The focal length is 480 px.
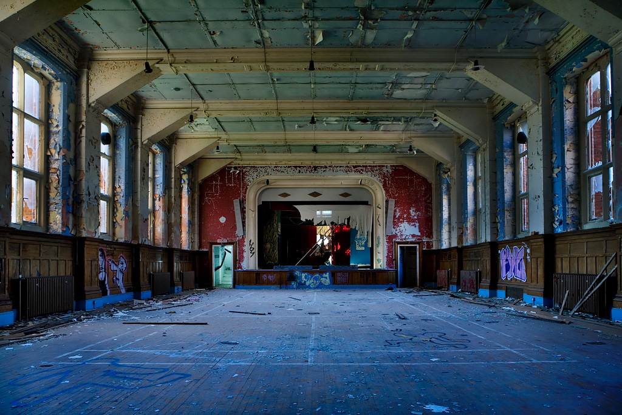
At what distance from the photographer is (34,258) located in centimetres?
852

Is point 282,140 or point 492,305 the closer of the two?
point 492,305

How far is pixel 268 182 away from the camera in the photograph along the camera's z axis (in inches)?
858

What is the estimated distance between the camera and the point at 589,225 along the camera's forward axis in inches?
359

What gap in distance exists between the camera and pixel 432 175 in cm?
1997

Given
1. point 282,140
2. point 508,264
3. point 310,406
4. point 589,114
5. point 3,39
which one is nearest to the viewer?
point 310,406

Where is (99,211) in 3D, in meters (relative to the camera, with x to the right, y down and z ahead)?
(-5.07, 0.10, 11.41)

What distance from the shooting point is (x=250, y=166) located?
20984mm

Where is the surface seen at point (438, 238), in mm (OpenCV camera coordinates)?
(5364, 1300, 19953)

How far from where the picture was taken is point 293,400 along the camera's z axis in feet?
11.7

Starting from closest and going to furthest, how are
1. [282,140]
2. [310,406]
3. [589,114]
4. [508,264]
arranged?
[310,406]
[589,114]
[508,264]
[282,140]

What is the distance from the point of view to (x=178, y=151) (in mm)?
17141

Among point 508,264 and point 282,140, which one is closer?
point 508,264

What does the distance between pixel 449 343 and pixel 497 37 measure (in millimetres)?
6916

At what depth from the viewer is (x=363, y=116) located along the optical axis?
14719 mm

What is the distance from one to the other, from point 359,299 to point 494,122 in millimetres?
6358

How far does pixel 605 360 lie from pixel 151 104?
495 inches

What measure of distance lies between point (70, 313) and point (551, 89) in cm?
1089

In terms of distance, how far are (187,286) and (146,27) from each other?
35.8ft

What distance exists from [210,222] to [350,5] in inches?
552

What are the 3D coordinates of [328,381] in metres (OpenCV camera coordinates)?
(0.15, 1.49, 4.07)

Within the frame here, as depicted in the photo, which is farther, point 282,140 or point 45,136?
point 282,140

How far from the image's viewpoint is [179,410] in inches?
131
